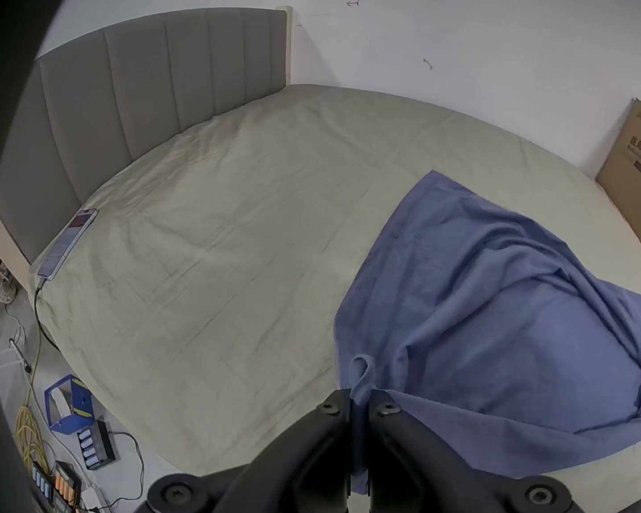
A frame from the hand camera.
[request] Which is further off, the spot at pixel (176, 351) or the spot at pixel (419, 209)?
[reply] The spot at pixel (419, 209) is further.
[request] Quick one: how much further out is the spot at pixel (238, 116) than the spot at pixel (375, 250)?
[reply] Roughly 14.0 inches farther from the camera.
[request] Could you figure out which of the spot at pixel (241, 190) and the spot at pixel (185, 360) is farther away?
[reply] Probably the spot at pixel (241, 190).
[request] Estimate how far the spot at pixel (241, 190) lies from the spot at pixel (176, 351) in the physical scene.
[reply] Approximately 9.3 inches.
[request] At what distance from the camera does the spot at pixel (405, 204) appear?
[reply] 12.9 inches.
